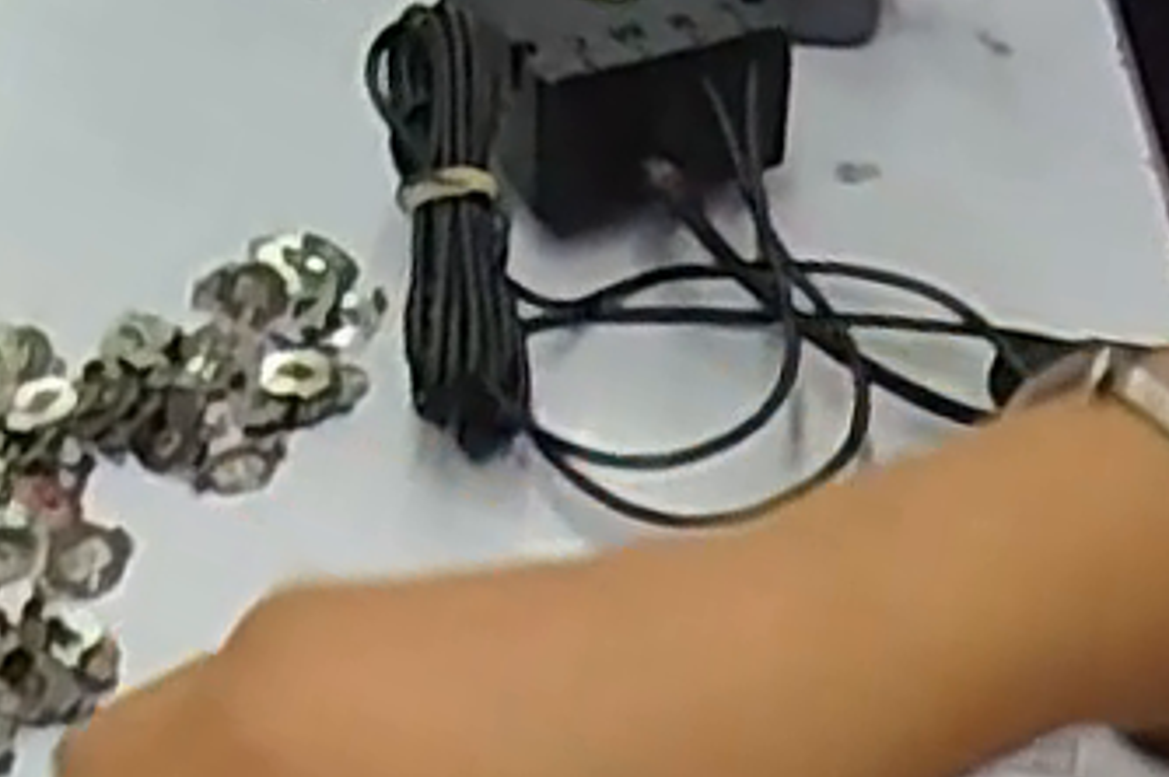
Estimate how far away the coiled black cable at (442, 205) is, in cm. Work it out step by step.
Edge pixels: (422, 6), (485, 461)
Actual size ≈ 10.8 cm
Apparent size = √((485 - 422)² + (461 - 6)²) = 459 px
Focal length ≈ 2090 px
Depth = focal length · actual size / apparent size = 2090 · 10.8 / 459 = 49.2 cm
